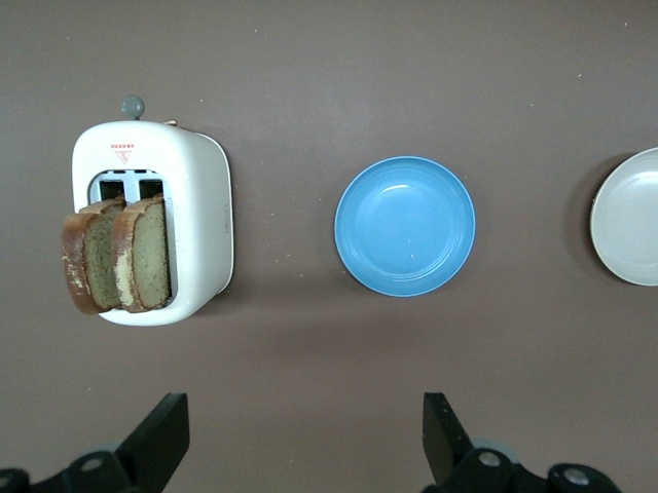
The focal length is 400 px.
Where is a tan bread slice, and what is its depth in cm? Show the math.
Pixel: (87, 228)
Edges: (88, 313), (94, 204)
Apparent size = √((94 − 88)² + (313 − 204)²) = 109 px
Real size ≈ 10.6 cm
Distance from the camera = focal length × real size ÷ apparent size = 400 × 10.6 ÷ 109 = 38.9 cm
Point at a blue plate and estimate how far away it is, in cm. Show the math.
Pixel: (405, 215)
Edges: (354, 276), (455, 176)
Apparent size = √((455 − 354)² + (276 − 176)²) = 142 px
Real size ≈ 19.8 cm
Distance from the camera = focal length × real size ÷ apparent size = 400 × 19.8 ÷ 142 = 55.8 cm
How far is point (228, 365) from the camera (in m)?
0.62
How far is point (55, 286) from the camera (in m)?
0.59
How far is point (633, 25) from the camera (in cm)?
54.1
